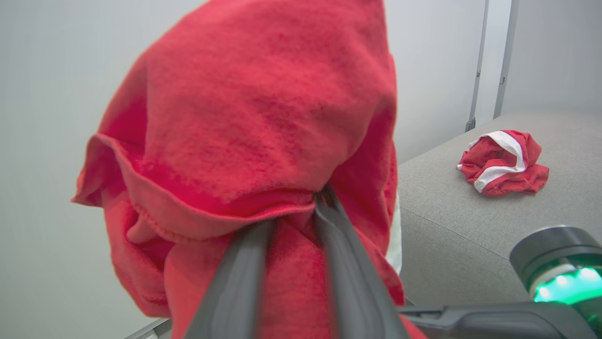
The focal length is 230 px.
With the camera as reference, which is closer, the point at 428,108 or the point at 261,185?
the point at 261,185

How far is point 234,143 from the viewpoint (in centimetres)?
7.0

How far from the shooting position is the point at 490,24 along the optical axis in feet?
3.77

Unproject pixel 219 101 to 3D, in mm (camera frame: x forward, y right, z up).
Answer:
(69, -25, 18)

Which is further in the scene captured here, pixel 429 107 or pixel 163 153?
pixel 429 107

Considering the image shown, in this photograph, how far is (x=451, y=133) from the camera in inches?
50.34

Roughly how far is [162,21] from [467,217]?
72.1cm

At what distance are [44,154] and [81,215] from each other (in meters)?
0.14

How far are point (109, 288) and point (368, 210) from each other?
2.358ft

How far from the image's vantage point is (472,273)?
0.39 m

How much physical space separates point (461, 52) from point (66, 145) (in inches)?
59.32

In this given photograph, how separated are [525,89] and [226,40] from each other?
1598 millimetres

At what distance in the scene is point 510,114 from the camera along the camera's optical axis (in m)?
0.92

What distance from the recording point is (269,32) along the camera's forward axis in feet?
0.22

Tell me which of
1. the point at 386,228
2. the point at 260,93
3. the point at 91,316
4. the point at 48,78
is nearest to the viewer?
the point at 260,93

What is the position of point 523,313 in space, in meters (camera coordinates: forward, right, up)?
(0.083, 0.085, -0.058)

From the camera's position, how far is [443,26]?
0.97 metres

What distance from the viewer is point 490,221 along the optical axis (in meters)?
0.41

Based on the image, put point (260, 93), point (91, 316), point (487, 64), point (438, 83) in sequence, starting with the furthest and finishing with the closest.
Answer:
point (487, 64) → point (438, 83) → point (91, 316) → point (260, 93)

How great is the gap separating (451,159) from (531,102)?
93.5 centimetres

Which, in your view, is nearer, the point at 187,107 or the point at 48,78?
the point at 187,107

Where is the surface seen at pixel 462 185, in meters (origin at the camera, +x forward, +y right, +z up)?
(0.510, 0.361, -0.051)

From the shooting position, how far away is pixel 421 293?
0.49m
